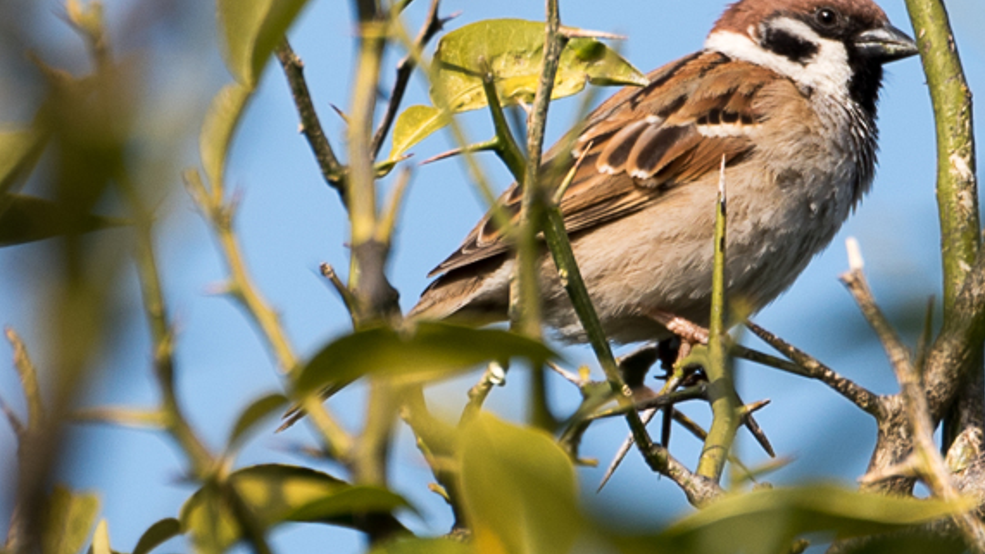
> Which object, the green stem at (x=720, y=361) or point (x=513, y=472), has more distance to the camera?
The green stem at (x=720, y=361).
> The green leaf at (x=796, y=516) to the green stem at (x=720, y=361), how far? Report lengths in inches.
Around 4.3 inches.
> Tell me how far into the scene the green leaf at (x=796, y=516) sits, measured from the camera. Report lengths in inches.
Around 15.9 inches.
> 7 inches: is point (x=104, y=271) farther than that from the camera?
Yes.
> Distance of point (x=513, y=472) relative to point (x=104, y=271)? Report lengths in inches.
Around 2.8 inches.
